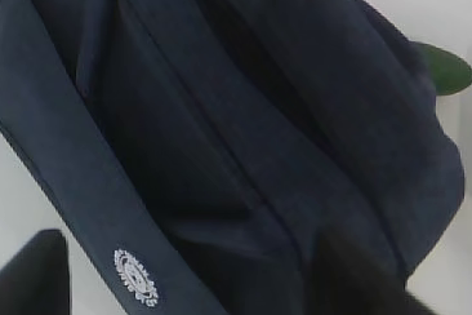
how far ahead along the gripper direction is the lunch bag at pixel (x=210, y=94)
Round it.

~11 centimeters

